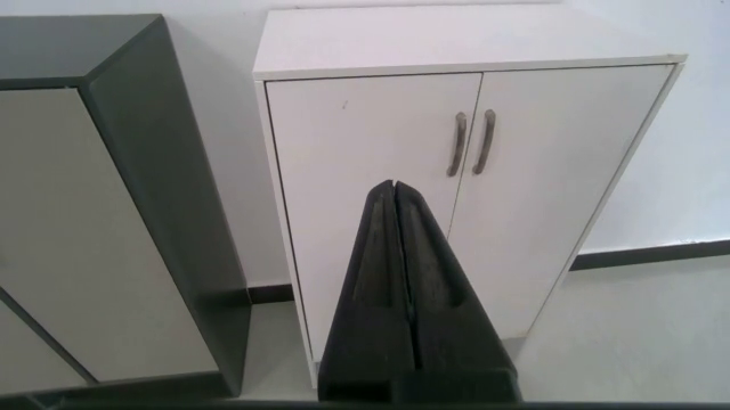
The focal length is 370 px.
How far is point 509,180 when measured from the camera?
1.661 ft

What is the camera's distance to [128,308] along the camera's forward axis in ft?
1.847

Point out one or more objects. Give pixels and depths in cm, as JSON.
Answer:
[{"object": "dark cabinet", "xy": [171, 205], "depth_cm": 53.3}, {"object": "white cabinet", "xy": [376, 136], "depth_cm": 42.7}]

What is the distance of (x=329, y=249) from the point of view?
0.535 meters

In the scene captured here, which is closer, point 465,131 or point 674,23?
point 465,131

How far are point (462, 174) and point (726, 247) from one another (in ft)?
3.756

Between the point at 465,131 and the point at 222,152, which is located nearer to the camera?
the point at 465,131

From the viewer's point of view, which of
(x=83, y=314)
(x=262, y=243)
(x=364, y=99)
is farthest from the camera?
(x=262, y=243)

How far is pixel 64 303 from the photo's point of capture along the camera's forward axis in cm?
53.8

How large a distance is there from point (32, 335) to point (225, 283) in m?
0.305

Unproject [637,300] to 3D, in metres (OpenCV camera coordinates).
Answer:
(0.735, 0.241, 0.992)

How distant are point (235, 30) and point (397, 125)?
33.0cm

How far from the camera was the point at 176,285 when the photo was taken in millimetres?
550

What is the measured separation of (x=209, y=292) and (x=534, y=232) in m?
0.566

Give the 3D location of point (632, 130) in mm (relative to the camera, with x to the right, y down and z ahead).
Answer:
(349, -105, 479)

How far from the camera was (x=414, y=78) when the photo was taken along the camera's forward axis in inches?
15.38

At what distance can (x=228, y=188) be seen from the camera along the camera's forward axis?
0.743m

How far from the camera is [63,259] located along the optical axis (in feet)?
1.592
